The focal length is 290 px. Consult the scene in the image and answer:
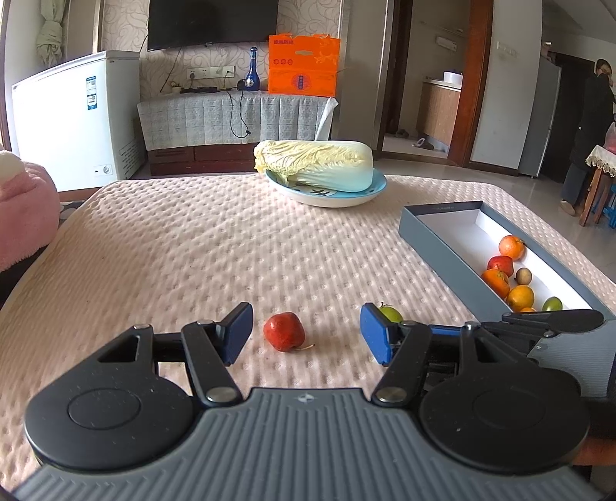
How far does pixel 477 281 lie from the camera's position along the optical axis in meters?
0.25

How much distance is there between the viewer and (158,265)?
11.56 inches

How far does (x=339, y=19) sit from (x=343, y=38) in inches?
6.20

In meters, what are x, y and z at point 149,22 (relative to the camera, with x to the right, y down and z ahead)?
(-1.100, -1.533, 1.333)

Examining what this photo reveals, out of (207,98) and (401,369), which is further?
(207,98)

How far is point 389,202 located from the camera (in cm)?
47.0

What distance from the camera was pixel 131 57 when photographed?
4.368 feet

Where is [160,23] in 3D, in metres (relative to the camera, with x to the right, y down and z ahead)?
(-1.021, -1.516, 1.363)

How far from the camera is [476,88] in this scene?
2043mm

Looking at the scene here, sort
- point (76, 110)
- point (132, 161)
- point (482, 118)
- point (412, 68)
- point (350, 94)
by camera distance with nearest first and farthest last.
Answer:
point (76, 110) < point (132, 161) < point (350, 94) < point (482, 118) < point (412, 68)

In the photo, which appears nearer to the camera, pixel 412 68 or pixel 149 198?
pixel 149 198

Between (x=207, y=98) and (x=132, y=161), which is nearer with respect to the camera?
(x=207, y=98)

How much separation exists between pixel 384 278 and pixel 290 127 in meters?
1.56

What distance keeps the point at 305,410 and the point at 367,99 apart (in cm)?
229.4

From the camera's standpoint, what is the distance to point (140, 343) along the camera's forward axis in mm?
78

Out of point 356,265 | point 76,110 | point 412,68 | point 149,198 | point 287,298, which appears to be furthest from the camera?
point 412,68

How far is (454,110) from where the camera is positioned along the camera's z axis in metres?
2.62

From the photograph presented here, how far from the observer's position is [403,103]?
3.21 metres

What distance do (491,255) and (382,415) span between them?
0.39 m

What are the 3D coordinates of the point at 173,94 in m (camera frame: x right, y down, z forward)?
(-0.913, -1.004, 1.631)

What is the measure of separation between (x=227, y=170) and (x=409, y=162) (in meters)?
1.60

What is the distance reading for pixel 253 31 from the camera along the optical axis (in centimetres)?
155.3

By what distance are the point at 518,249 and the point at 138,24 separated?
2455 millimetres
